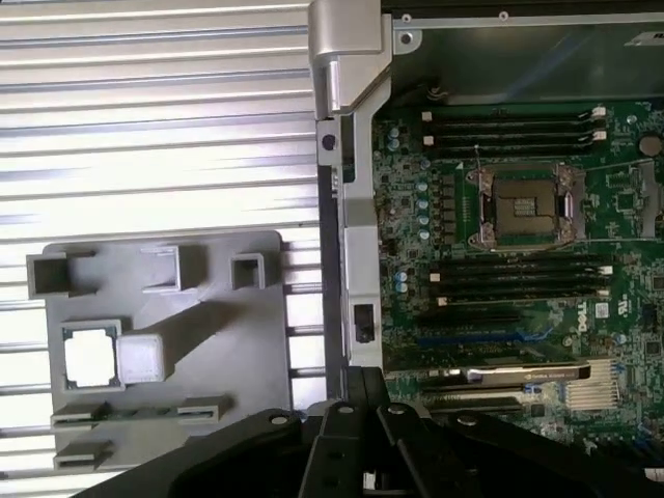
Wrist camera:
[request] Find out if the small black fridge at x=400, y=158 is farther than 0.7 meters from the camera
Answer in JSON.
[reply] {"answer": null}
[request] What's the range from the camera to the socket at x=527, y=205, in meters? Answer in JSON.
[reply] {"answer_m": 0.358}
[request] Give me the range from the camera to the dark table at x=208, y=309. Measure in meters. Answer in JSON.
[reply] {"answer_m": null}
